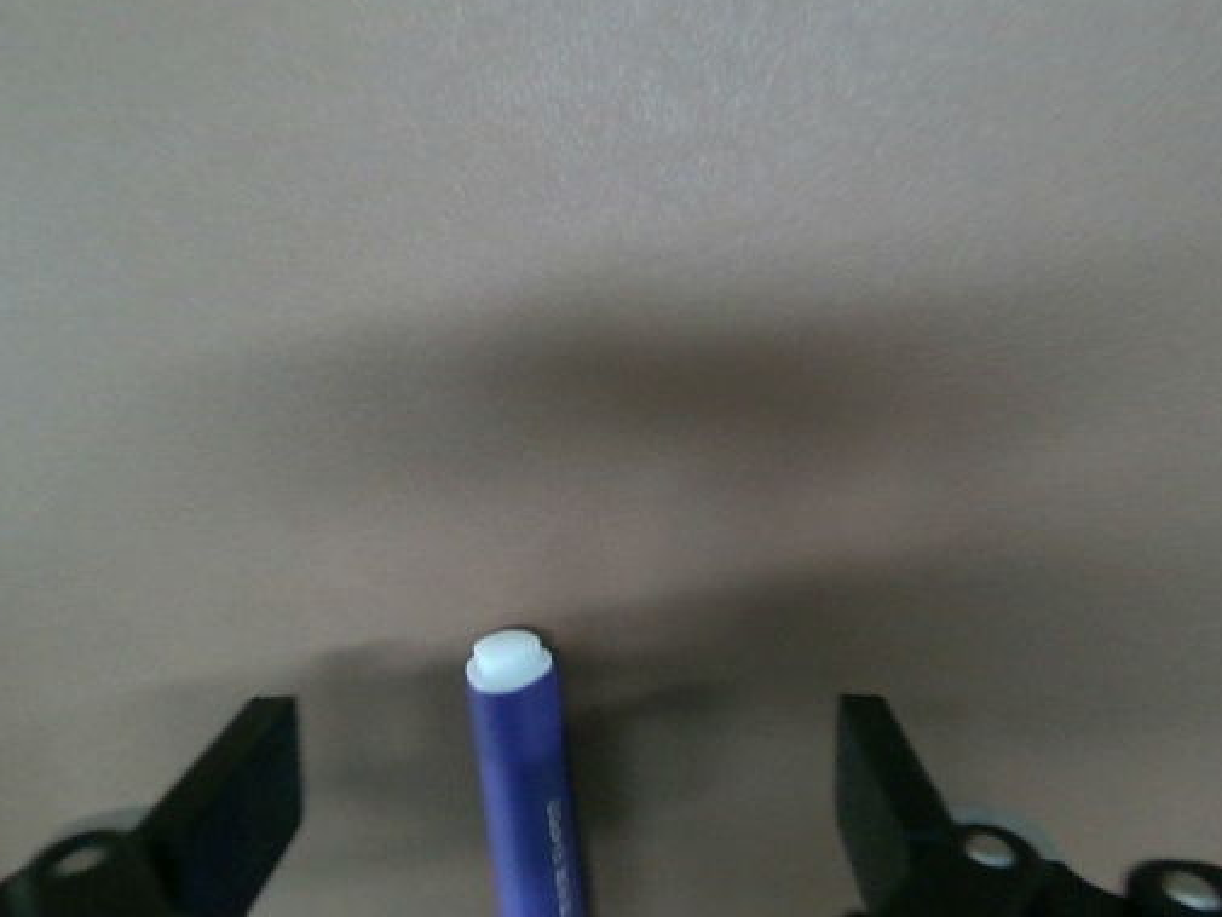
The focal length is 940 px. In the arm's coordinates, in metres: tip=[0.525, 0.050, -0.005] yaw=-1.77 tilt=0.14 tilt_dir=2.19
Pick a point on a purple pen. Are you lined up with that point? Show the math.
Purple pen: at (526, 802)
Spot straight below the gripper: (568, 720)
Offset right in the image ≈ -0.005 m
Offset up in the image ≈ -0.007 m
Image right, in the arm's axes = (cos(yaw), sin(yaw)) = (cos(-1.77), sin(-1.77)) = (-0.198, -0.980)
Image up, in the arm's axes = (-sin(yaw), cos(yaw)) = (0.980, -0.198)
Move = offset right × image right + offset up × image up = -0.005 × (-0.198, -0.980) + (-0.007) × (0.980, -0.198) = (-0.006, 0.006) m
Goal = tip + move = (0.525, 0.050) + (-0.006, 0.006) = (0.519, 0.056) m
Length of the move = √((-0.006)² + 0.006²) = 0.008 m
Lined up (within 0.02 m)? 0.008 < 0.02, so yes
